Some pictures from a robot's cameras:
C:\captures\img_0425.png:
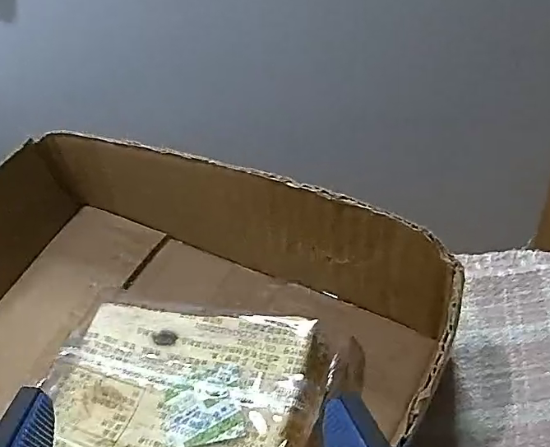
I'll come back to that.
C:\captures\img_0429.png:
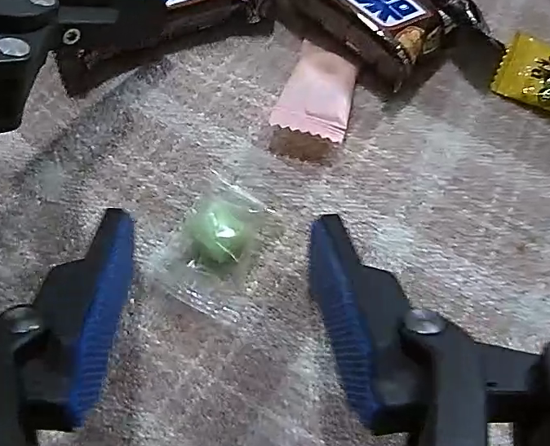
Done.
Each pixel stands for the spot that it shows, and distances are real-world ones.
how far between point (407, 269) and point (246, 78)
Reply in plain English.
Point (407, 269) and point (246, 78) are 7.9 centimeters apart.
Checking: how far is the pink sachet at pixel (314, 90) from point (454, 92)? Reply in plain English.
The pink sachet at pixel (314, 90) and point (454, 92) are 4.9 centimeters apart.
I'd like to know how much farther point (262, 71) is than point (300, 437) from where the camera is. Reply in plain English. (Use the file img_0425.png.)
Point (262, 71) is farther from the camera than point (300, 437) by 46.8 centimeters.
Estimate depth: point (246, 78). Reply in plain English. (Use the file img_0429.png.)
Seen from the camera, point (246, 78) lies at a depth of 15.7 centimeters.
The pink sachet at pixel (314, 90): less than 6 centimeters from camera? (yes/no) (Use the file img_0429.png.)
no
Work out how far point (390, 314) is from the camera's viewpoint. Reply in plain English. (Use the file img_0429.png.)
Seen from the camera, point (390, 314) lies at a depth of 9.2 centimeters.
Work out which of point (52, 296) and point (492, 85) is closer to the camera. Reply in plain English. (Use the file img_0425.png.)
Of point (52, 296) and point (492, 85), the lower depth value goes to point (52, 296).
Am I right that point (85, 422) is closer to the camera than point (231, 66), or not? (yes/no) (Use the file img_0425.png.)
yes
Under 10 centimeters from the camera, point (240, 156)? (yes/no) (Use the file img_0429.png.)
no
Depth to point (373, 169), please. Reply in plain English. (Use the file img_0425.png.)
The camera depth at point (373, 169) is 74.4 centimeters.
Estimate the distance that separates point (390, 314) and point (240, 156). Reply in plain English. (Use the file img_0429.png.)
Point (390, 314) and point (240, 156) are 7.4 centimeters apart.
